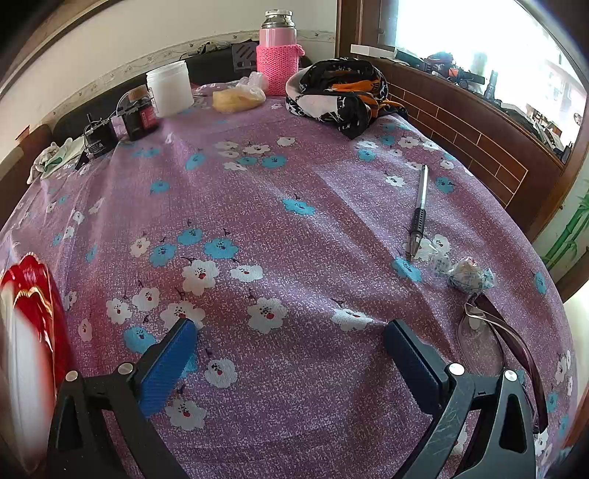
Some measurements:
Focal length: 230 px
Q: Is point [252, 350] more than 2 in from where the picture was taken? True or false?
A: True
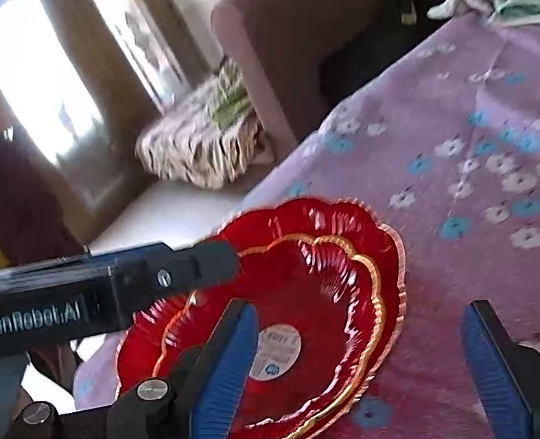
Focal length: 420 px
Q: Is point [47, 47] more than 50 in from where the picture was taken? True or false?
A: True
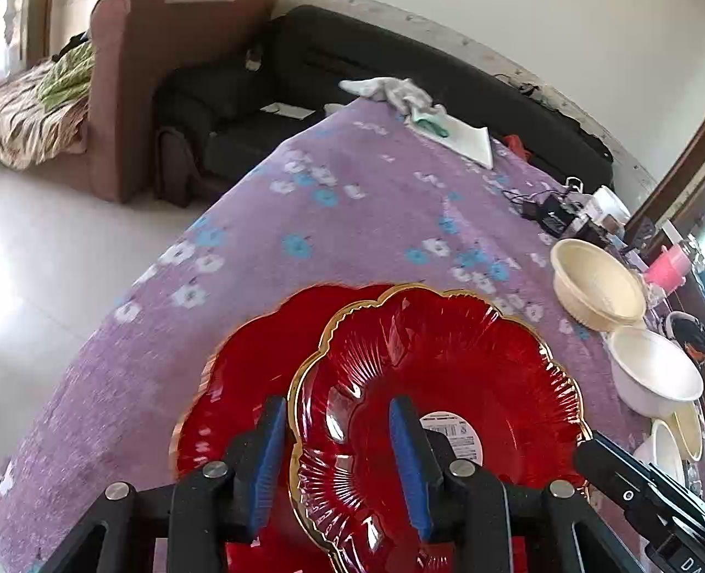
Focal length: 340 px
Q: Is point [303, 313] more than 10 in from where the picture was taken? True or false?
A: False
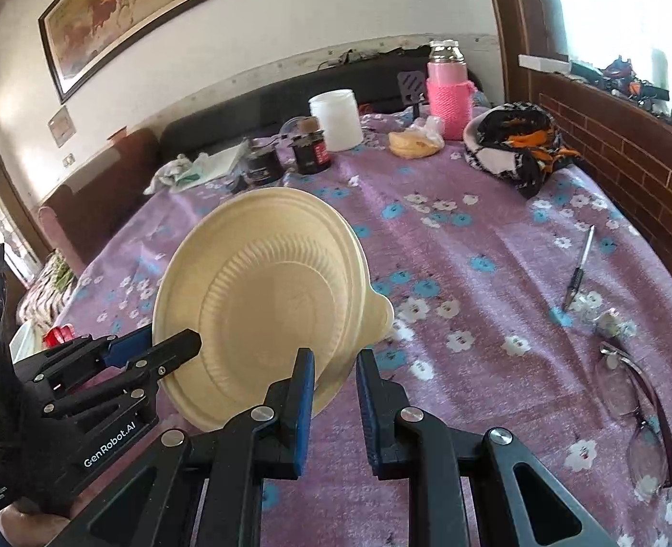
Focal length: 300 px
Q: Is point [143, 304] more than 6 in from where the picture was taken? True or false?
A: True
